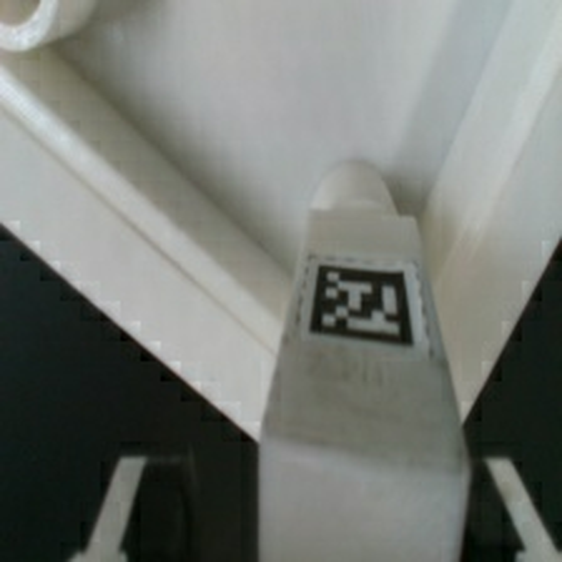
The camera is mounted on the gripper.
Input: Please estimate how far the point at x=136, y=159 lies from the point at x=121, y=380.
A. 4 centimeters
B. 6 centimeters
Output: B
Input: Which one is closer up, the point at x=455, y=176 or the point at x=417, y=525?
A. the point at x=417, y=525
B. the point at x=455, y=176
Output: A
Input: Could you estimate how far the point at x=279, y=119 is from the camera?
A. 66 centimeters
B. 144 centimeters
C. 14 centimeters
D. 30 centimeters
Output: C
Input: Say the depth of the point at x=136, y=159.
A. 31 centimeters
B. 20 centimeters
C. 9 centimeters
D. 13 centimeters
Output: D
